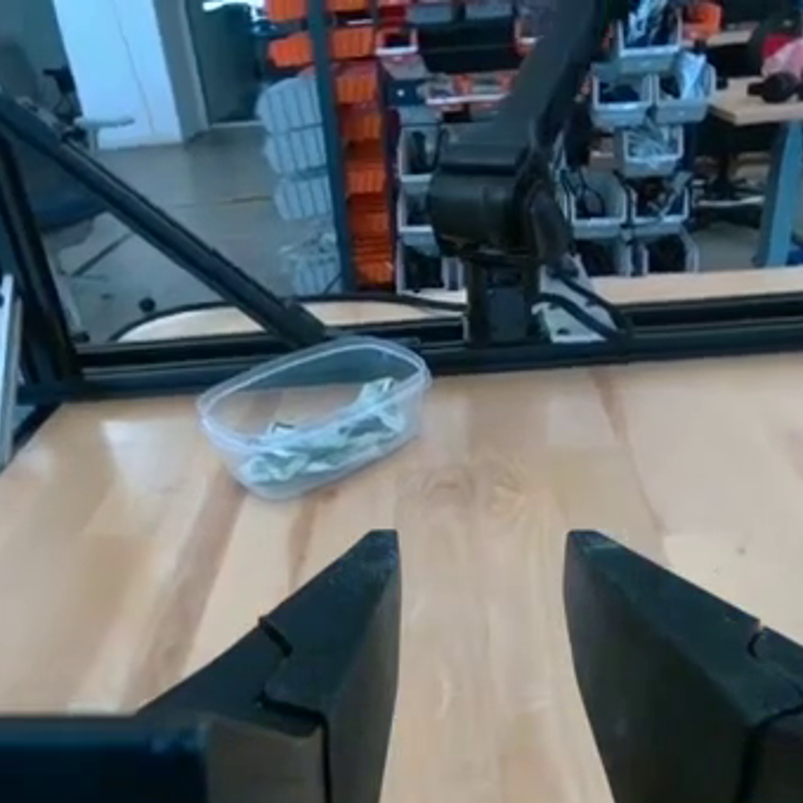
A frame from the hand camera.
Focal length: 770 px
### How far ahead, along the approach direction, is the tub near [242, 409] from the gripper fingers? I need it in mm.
About 401 millimeters.

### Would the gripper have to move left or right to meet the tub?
Confirmed: left.

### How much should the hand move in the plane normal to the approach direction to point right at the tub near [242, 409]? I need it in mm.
It's 124 millimeters to the left and 117 millimeters down in the gripper's frame.

